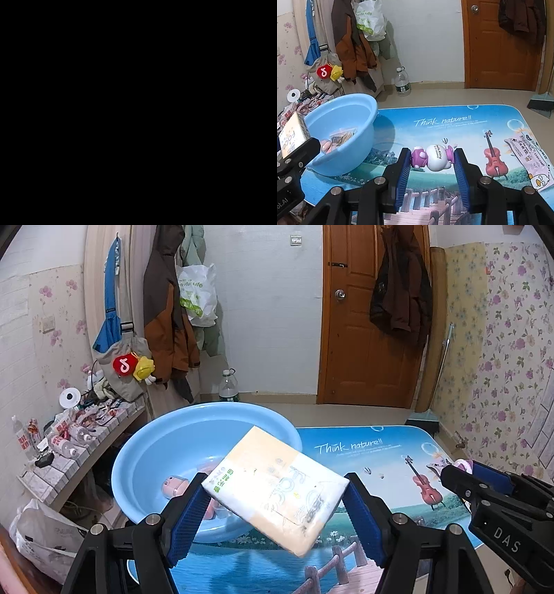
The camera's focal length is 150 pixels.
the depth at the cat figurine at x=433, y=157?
11.3 cm from the camera.
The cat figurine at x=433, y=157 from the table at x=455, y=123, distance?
About 28.4 cm.
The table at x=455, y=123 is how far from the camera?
About 38.2 cm from the camera.
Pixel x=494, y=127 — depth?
Estimated at 34.0 cm.
